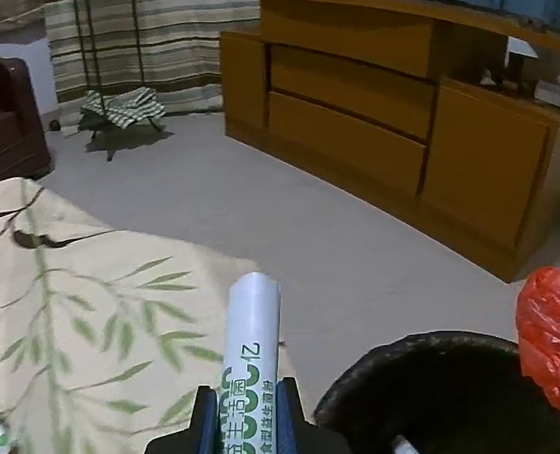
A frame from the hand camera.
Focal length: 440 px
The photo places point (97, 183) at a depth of 1.66 m.
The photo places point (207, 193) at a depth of 1.56 m.
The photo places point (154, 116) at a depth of 1.87 m.
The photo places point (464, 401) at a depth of 0.36 m.
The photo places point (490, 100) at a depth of 0.99 m.
